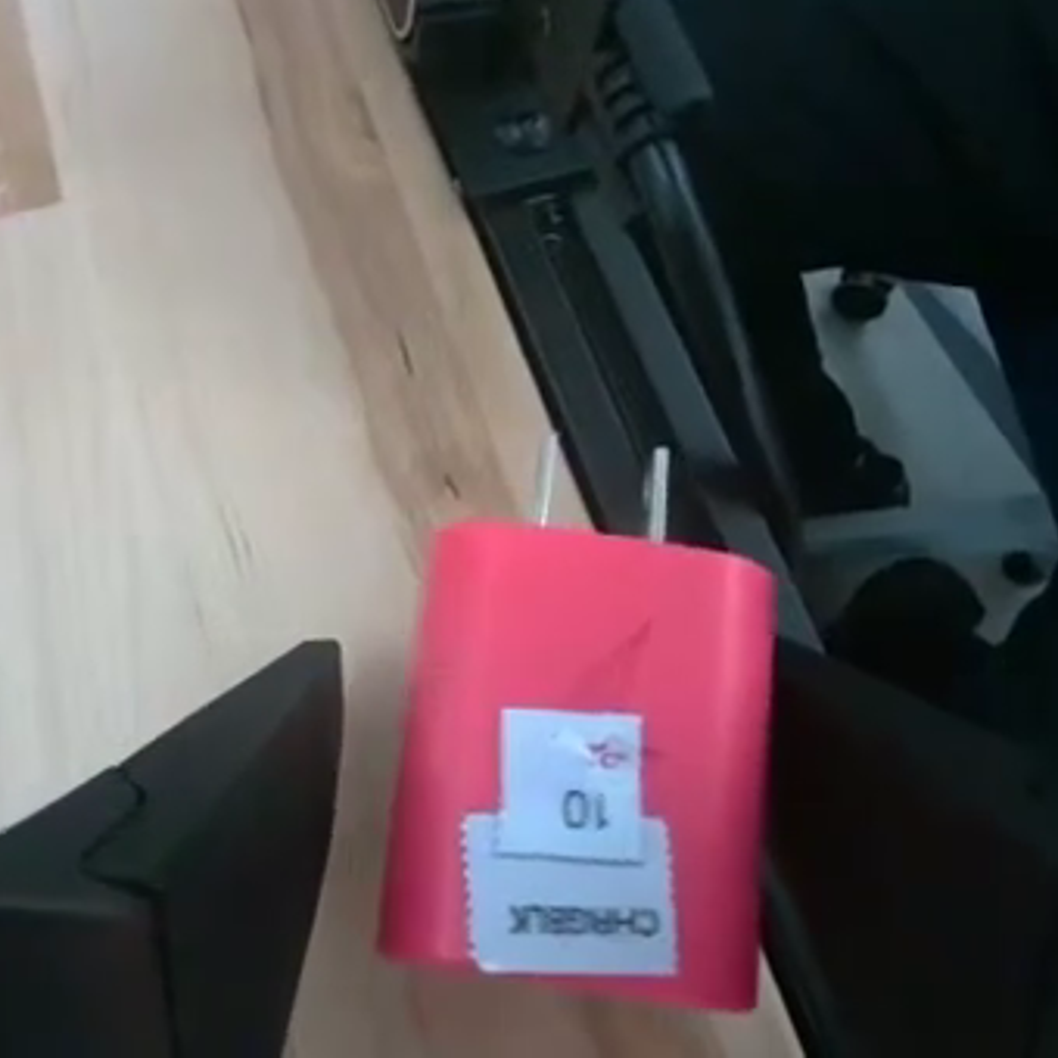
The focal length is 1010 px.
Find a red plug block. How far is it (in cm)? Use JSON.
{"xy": [589, 711], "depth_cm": 9.3}
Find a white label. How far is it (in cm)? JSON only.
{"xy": [567, 919], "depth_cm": 8.7}
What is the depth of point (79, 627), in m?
0.128
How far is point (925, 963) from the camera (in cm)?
7.2
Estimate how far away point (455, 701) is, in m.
0.093
